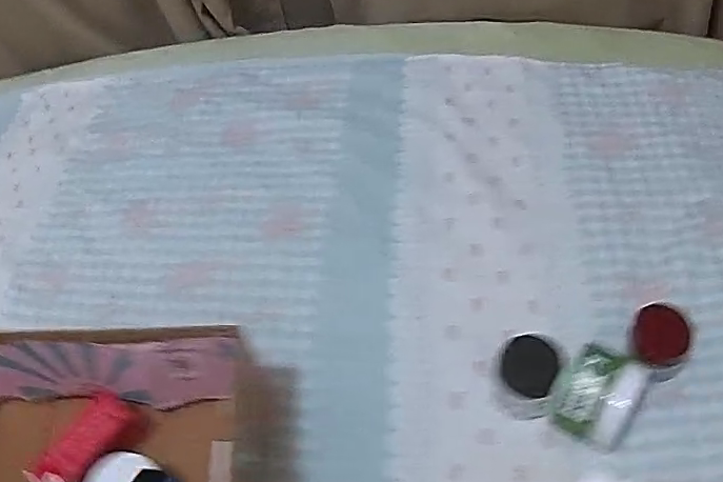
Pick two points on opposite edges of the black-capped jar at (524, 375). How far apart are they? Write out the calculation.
True size: about 6.1 cm
Edge pixels: (510, 414), (540, 335)
Apparent size = sqrt((540 - 510)^2 + (414 - 335)^2) = 85 px
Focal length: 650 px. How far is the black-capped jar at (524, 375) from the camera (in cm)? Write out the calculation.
Distance = focal length * true size / apparent size = 650 * 6.1 / 85 = 46.6 cm
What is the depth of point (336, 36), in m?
0.78
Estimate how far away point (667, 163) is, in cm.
62.3
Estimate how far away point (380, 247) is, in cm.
57.3
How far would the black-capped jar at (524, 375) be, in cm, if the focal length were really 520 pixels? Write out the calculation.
Distance = focal length * true size / apparent size = 520 * 6.1 / 85 = 37.3 cm
